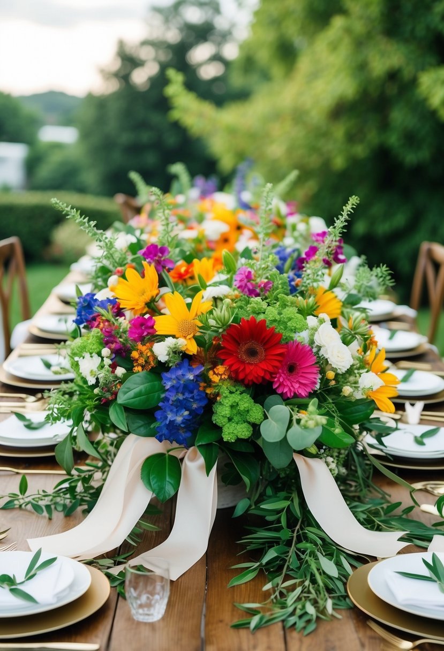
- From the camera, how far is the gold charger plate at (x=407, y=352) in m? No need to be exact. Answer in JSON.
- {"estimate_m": 4.7}
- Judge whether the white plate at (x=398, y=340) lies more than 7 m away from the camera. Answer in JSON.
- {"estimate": false}
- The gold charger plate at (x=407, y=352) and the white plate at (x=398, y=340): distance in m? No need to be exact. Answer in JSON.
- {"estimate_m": 0.1}
